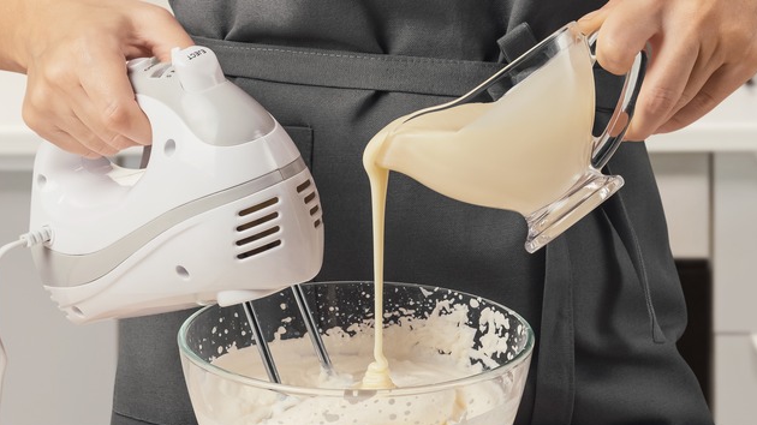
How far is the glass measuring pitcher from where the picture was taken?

Approx. 1.049 m.

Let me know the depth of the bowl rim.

Approx. 1.013 m.

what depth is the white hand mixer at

Approx. 1.096 m.

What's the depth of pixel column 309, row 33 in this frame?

Approx. 1.312 m.

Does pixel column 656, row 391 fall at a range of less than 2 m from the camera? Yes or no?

Yes.

